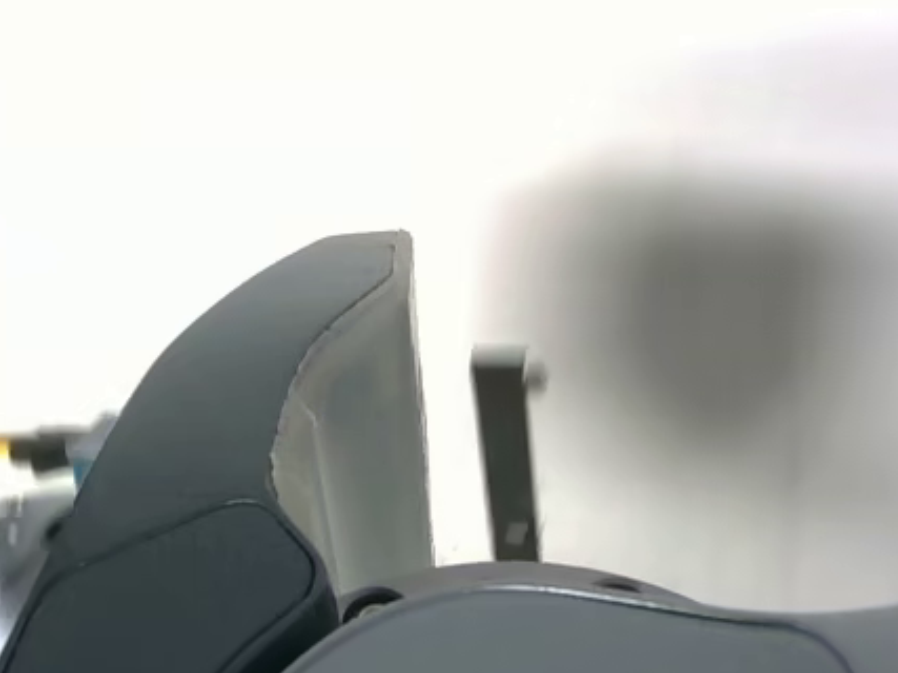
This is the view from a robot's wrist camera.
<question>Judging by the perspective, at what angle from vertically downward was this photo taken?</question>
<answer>30°</answer>
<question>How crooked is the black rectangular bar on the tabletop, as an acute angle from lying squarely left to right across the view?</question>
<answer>84°</answer>
